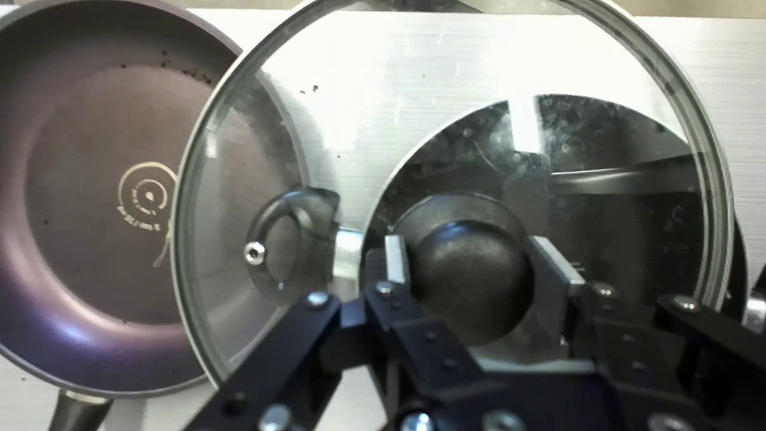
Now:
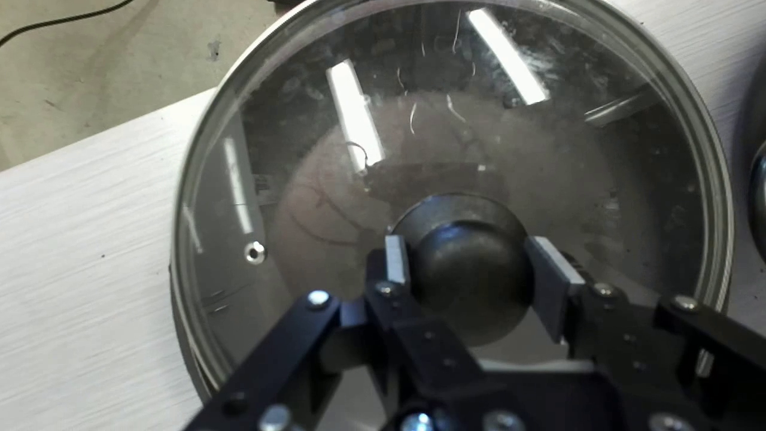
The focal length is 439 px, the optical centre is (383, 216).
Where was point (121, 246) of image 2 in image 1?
out of view
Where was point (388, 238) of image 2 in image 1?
moved
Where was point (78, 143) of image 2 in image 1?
out of view
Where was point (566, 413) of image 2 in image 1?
on the gripper
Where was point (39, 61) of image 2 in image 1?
out of view
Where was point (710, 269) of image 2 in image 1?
moved
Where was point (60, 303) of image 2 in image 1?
out of view
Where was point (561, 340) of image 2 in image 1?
on the gripper
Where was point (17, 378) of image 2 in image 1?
out of view
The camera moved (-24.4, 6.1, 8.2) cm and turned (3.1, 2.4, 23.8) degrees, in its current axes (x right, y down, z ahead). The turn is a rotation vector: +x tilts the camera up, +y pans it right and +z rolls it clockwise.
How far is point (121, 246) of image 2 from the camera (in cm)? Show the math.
In image 1: out of view, so can't triangulate
Depth by eye: about 28.8 cm
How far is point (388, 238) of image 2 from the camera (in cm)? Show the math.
In image 1: it moved, so can't triangulate
Depth by eye: about 16.0 cm
